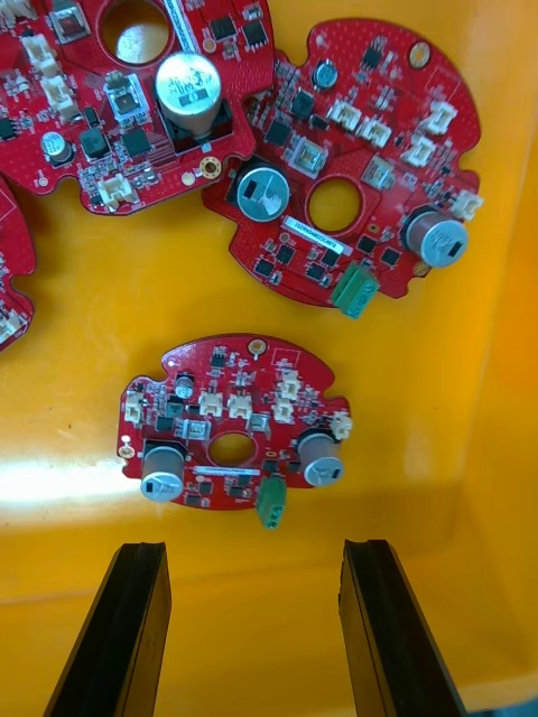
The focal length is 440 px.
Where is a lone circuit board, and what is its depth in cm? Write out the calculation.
Pixel: (230, 426)
Edges: (121, 396), (339, 449)
Size in pixels = sqrt((339 - 121)^2 + (449 - 396)^2) = 224 px
True size: about 8.8 cm
Distance = focal length * true size / size in pixels = 440 * 8.8 / 224 = 17.3 cm
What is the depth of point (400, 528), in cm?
22.7
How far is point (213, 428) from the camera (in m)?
0.175
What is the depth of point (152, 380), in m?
0.161
